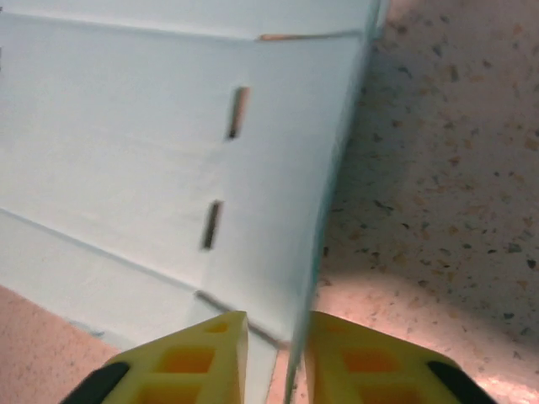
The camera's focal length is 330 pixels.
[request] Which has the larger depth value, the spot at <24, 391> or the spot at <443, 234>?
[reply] the spot at <24, 391>
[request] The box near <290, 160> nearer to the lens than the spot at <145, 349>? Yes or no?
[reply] no
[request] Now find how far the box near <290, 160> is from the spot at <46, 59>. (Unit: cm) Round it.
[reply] 15 centimetres
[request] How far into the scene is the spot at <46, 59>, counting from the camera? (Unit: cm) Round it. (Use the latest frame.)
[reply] 17 centimetres
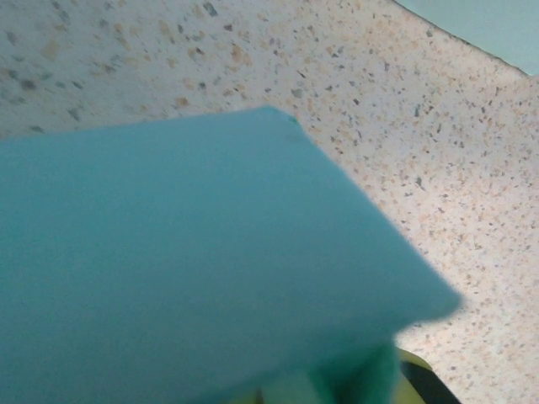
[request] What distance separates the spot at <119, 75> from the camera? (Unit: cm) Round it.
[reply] 10 centimetres
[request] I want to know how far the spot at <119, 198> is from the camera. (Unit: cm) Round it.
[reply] 9 centimetres
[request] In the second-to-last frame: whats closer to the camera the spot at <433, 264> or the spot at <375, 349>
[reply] the spot at <375, 349>
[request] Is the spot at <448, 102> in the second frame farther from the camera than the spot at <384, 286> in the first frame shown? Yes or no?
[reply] yes
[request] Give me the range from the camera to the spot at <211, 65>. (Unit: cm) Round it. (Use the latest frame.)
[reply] 11 centimetres
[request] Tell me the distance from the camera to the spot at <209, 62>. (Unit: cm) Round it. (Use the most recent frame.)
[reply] 11 centimetres
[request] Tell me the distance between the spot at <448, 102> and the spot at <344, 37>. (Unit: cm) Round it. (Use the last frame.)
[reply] 6 centimetres
